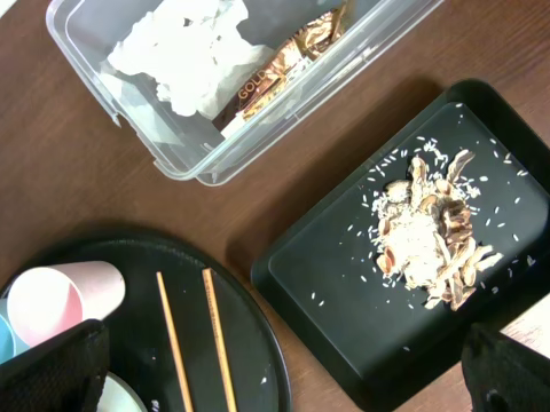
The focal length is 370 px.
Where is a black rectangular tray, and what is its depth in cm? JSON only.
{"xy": [384, 342], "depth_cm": 36.9}
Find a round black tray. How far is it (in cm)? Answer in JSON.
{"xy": [142, 252], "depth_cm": 39.9}
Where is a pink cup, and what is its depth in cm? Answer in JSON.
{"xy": [61, 293], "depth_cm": 35.1}
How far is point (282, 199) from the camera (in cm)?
38.1
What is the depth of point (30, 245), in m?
0.43
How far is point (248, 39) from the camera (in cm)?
37.5
